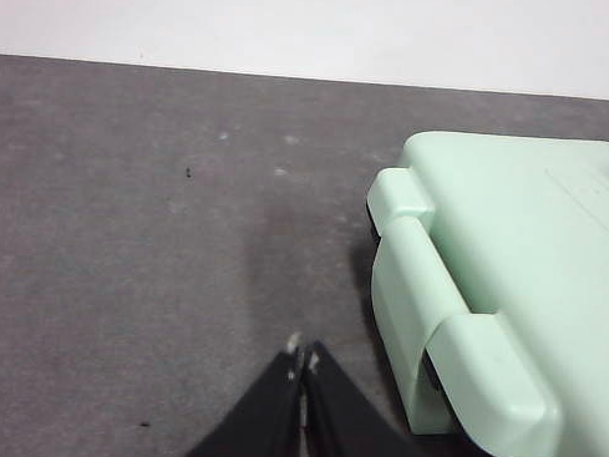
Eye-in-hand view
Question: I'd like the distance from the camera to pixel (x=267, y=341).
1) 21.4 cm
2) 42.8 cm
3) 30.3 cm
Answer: 3

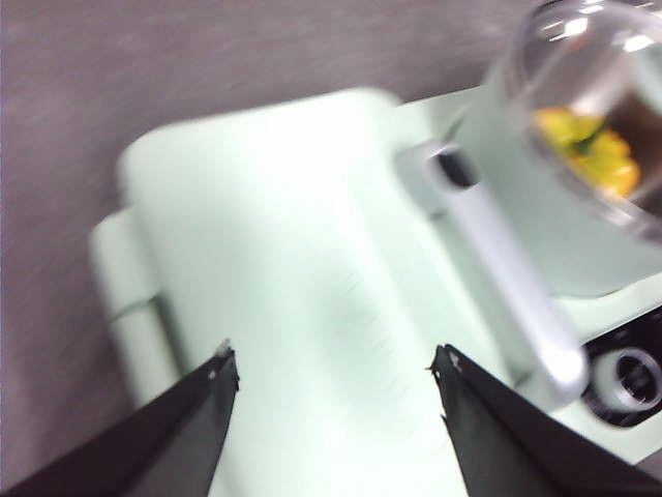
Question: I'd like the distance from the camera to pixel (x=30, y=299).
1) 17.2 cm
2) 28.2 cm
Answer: 2

